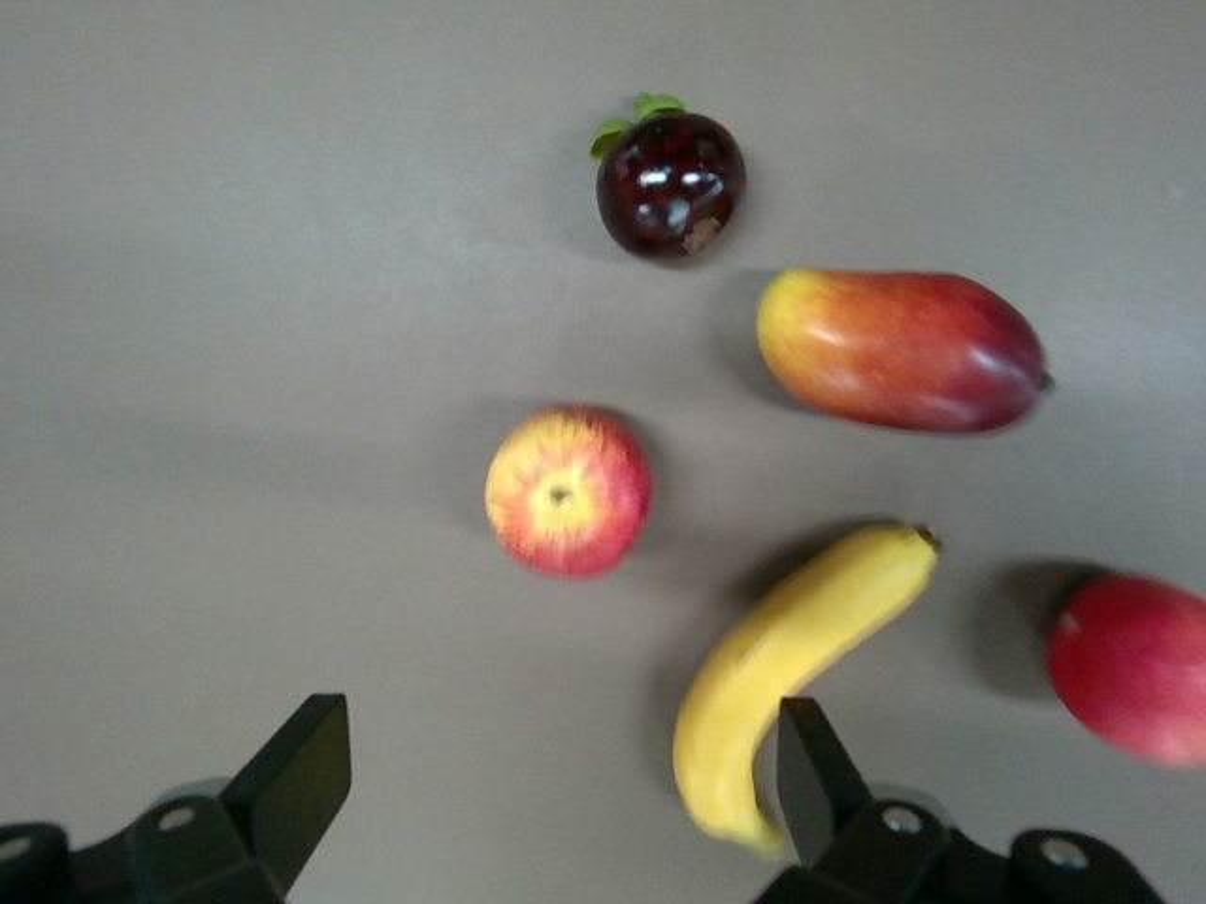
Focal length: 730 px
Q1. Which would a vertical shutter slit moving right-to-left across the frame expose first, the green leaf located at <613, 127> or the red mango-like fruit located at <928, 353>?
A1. The red mango-like fruit

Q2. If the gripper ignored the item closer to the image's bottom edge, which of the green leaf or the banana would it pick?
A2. The green leaf

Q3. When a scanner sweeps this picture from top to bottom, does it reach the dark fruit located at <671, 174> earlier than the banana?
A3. Yes

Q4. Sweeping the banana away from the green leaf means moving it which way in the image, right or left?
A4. Right

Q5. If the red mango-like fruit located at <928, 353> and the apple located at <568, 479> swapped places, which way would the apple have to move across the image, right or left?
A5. Right

